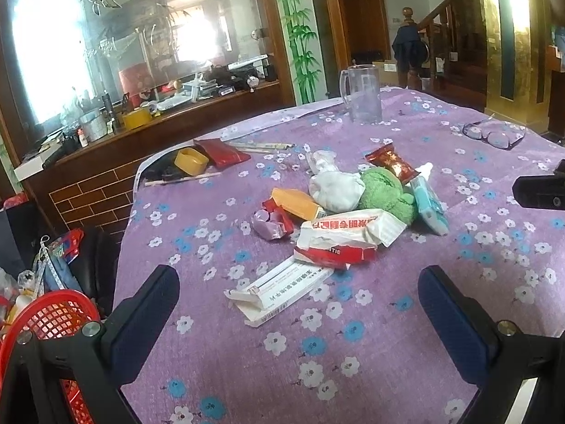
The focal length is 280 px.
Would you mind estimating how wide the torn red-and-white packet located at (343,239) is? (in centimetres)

Something like 5.8 cm.

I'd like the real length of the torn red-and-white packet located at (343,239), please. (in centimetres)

That's around 12.7 cm.

